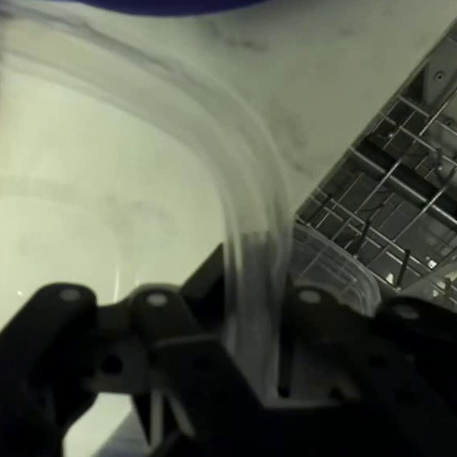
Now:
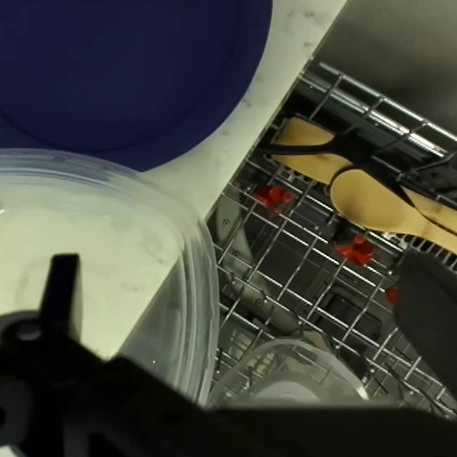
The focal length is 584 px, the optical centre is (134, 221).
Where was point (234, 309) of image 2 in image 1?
[435, 201]
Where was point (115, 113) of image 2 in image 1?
out of view
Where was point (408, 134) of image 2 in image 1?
out of view
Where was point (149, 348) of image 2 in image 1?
hidden
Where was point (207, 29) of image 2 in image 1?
out of view
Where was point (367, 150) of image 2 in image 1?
out of view
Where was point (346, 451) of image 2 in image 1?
on the gripper
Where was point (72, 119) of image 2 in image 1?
out of view
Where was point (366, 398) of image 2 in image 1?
out of view
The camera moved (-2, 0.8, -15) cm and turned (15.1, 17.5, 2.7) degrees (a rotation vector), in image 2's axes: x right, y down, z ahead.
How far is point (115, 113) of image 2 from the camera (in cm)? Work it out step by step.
Same point in image 1: out of view, so can't triangulate
Depth by eye ≈ 32.5 cm
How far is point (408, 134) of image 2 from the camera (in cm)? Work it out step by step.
Same point in image 1: out of view, so can't triangulate
Depth by eye ≈ 55.5 cm
